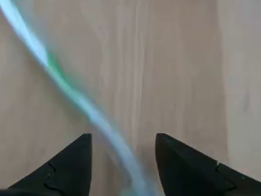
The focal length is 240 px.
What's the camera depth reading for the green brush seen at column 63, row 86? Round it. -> about 5 in
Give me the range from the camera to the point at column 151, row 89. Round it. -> about 5 in
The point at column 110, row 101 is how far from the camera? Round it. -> about 5 in
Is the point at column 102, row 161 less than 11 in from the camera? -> yes
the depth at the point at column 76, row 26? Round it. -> about 6 in
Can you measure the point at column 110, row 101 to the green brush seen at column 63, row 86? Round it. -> about 1 in
